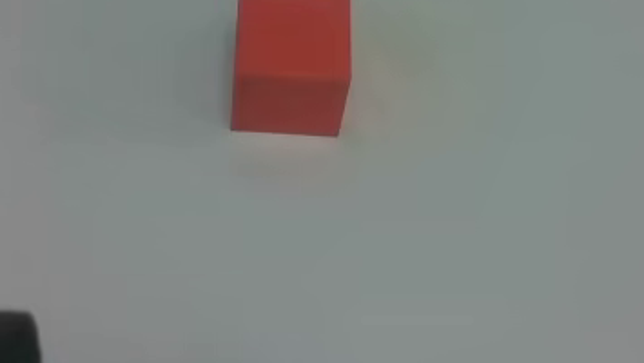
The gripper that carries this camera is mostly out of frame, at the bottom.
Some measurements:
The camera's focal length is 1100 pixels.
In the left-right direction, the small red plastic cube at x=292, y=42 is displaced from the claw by 2.8 centimetres left.
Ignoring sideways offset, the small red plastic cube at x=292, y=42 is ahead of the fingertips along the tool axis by 24.8 centimetres.
